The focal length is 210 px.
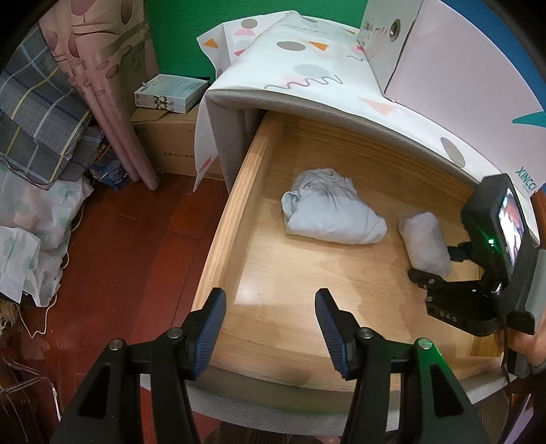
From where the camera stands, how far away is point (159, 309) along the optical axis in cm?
47.5

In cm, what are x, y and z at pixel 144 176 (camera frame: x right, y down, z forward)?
(-35.3, -16.5, 50.2)

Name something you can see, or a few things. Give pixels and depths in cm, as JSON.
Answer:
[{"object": "open light-wood drawer", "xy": [235, 204], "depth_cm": 15.8}, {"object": "roll", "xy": [426, 244], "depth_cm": 18.5}]

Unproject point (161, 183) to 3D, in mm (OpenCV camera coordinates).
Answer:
(-350, -168, 602)

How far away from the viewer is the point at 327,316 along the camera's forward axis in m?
0.091

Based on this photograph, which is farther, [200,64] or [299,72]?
[200,64]

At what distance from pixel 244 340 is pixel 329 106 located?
21.0 cm

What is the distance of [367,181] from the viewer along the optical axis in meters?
0.260

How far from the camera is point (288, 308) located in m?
0.204

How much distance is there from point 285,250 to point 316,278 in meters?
0.046

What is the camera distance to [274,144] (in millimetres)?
224

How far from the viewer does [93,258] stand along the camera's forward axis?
0.510 m

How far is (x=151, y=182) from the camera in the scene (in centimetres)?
53.4

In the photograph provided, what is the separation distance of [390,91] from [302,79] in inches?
2.89

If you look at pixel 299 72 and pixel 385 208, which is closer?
pixel 299 72

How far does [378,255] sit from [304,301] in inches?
4.18

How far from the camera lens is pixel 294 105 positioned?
0.120 meters

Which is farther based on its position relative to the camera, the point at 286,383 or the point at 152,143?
the point at 152,143
